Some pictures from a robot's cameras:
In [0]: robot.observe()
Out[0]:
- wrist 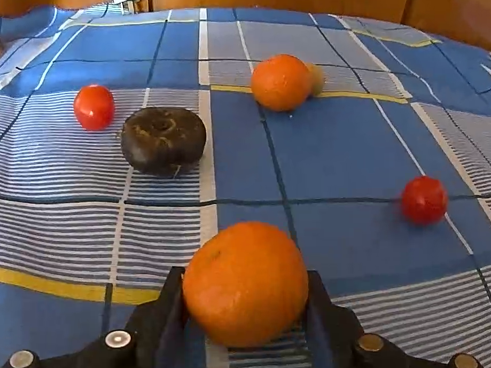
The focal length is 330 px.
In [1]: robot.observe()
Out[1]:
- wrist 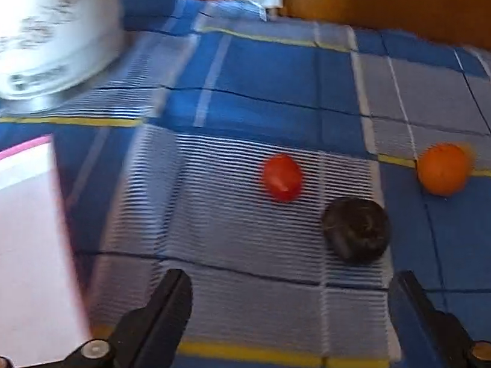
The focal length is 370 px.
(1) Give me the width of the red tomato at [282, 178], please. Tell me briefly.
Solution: About 2.7 centimetres.
